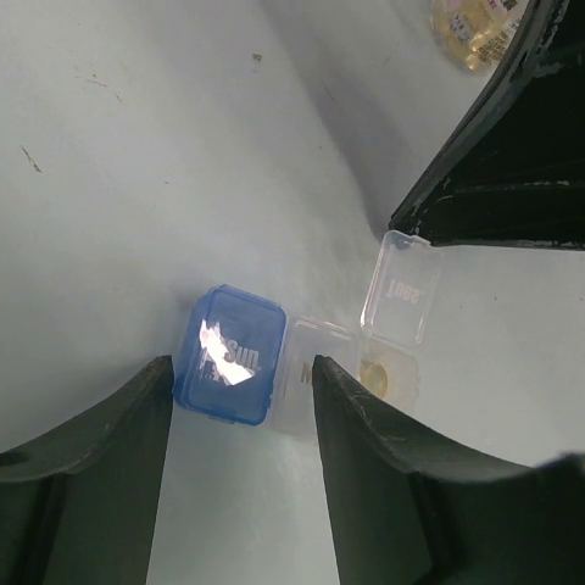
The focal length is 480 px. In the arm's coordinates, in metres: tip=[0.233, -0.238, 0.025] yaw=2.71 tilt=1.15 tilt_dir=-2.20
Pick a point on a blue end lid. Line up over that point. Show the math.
Blue end lid: at (229, 354)
Going straight down, the gripper lands at: (242, 352)
Error right in the image: about -0.008 m
Error up in the image: about -0.002 m
Image right, in the arm's axes = (cos(yaw), sin(yaw)) = (cos(2.71), sin(2.71)) = (-0.908, 0.418)
Image up, in the arm's axes = (-sin(yaw), cos(yaw)) = (-0.418, -0.908)
Move = error right * image right + error up * image up = -0.008 * (-0.908, 0.418) + (-0.002) * (-0.418, -0.908) = (0.008, -0.002) m
New position = tip + move = (0.233, -0.238) + (0.008, -0.002) = (0.241, -0.240) m
Distance to move = sqrt(0.008^2 + (-0.002)^2) = 0.008 m
Lined up already (within 0.02 m)? 0.008 < 0.02, so yes
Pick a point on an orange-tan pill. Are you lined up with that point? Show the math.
Orange-tan pill: at (380, 374)
Going straight down, the gripper lands at: (242, 352)
Error right in the image: about 0.065 m
Error up in the image: about -0.005 m
Image right, in the arm's axes = (cos(yaw), sin(yaw)) = (cos(2.71), sin(2.71)) = (-0.908, 0.418)
Image up, in the arm's axes = (-sin(yaw), cos(yaw)) = (-0.418, -0.908)
Move = error right * image right + error up * image up = 0.065 * (-0.908, 0.418) + (-0.005) * (-0.418, -0.908) = (-0.057, 0.032) m
New position = tip + move = (0.233, -0.238) + (-0.057, 0.032) = (0.176, -0.206) m
Distance to move = sqrt((-0.057)^2 + 0.032^2) = 0.065 m
Lined up (within 0.02 m)? 0.065 >= 0.02, so no
